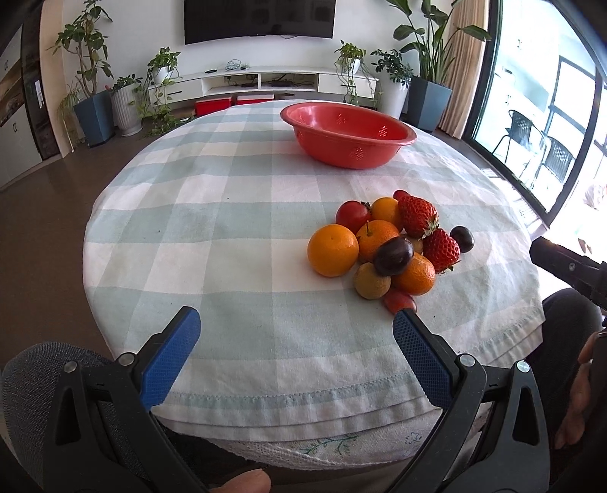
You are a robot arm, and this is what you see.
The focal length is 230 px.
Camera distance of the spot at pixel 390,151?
10.2 in
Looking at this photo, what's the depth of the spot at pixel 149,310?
5.8 in
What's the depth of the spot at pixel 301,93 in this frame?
74.2 in
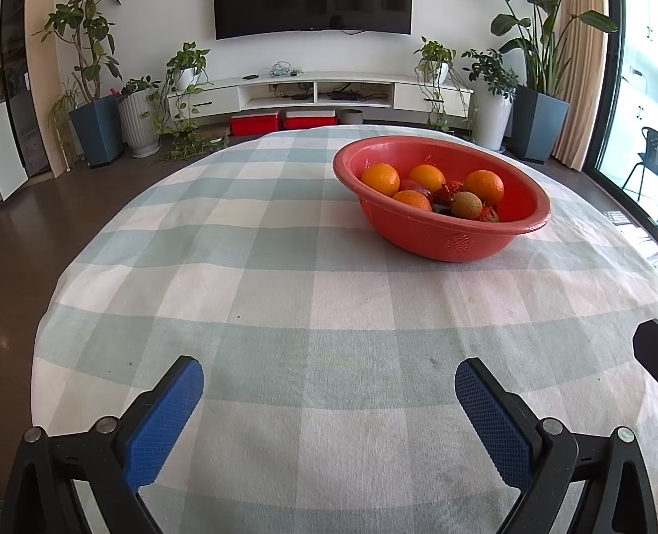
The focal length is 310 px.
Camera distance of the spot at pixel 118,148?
74.0 in
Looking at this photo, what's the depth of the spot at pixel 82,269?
8.6 in
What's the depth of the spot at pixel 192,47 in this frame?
61.4 in
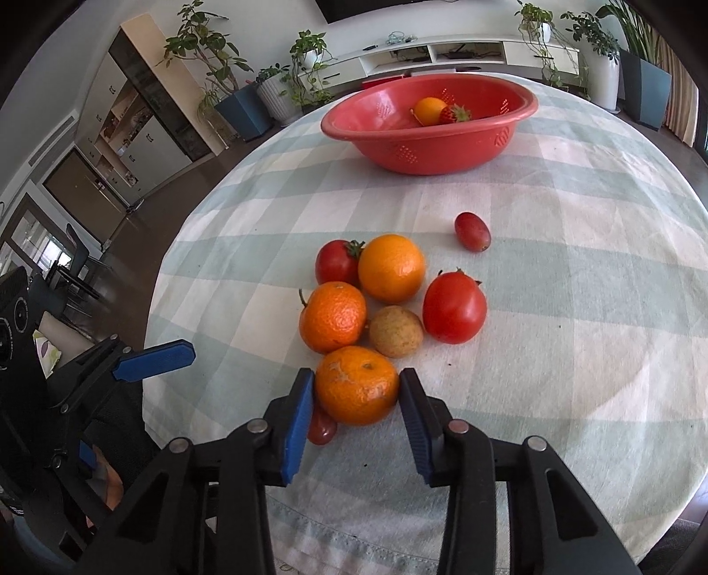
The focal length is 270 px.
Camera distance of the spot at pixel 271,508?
4.3 in
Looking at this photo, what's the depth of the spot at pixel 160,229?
78.3 in
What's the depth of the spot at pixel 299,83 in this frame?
60.8 in
